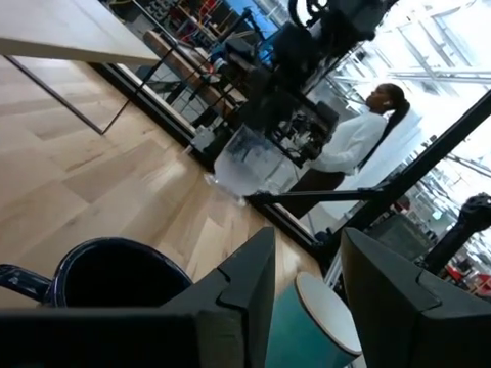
What is the handle at column 9, row 276's position relative to the fingertips, in the tool frame? Use a full sentence. -> For the tool tip to get to the handle at column 9, row 276, move it 157 mm to the left, 49 mm down and 51 mm forward.
The dark mug at column 114, row 272 sits on which side of the fingers, left or right? Use a full sentence. -> Horizontally, the dark mug at column 114, row 272 is offset from the gripper to the left.
Approach-axis distance from fingertips to the dark mug at column 114, row 272, please. Use a full sentence. -> Moving straight along its axis, the tool tip reaches the level of the dark mug at column 114, row 272 after 96 mm.
